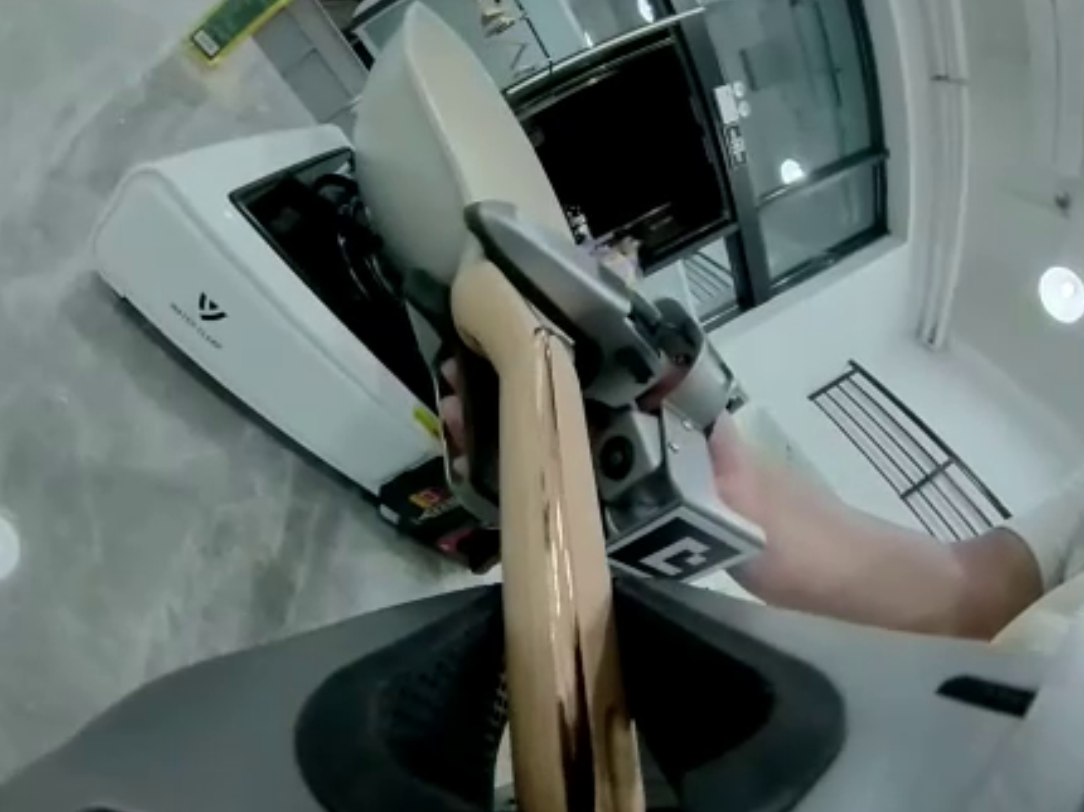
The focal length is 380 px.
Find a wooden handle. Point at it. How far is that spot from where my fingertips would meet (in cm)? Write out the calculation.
Where the fingertips would meet: pixel (590, 579), depth ≈ 11.0 cm
Wooden handle: pixel (540, 505), depth ≈ 10.2 cm
Forward = object depth − fingertip depth = 10.2 − 11.0 = -0.8 cm
Right of the fingertips ≈ -1.4 cm
Down from the fingertips ≈ -2.6 cm
Distance = √(forward² + right² + down²) = √((-0.8)² + (-1.4)² + (-2.6)²) = 3.1 cm
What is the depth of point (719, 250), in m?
3.189
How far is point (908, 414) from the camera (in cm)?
303.1
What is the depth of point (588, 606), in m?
0.094
